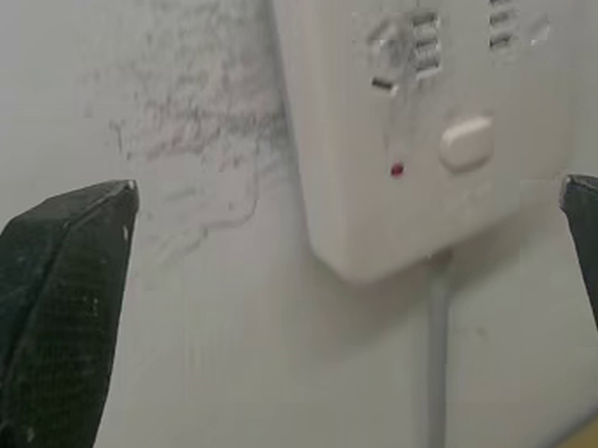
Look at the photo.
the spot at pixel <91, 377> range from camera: 8.2 centimetres
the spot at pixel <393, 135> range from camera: 19.3 centimetres
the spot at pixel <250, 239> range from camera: 22.1 centimetres
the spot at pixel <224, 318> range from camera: 22.7 centimetres
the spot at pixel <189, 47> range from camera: 18.5 centimetres
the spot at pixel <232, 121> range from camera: 20.1 centimetres
